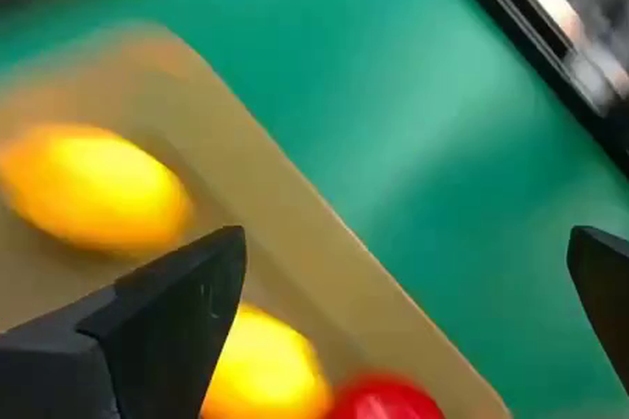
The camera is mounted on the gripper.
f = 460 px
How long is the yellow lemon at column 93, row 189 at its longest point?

About 7.9 cm.

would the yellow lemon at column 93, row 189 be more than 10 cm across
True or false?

False.

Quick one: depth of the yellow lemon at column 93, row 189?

About 17.1 cm.

